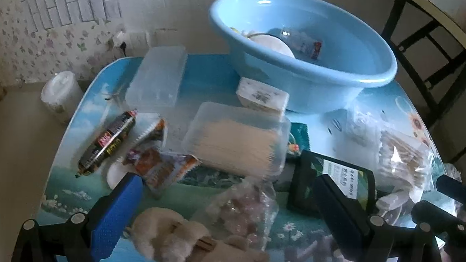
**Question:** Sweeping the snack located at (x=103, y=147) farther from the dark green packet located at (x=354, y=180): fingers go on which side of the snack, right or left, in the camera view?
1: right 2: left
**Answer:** 1

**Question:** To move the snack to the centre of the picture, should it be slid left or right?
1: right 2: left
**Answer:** 1

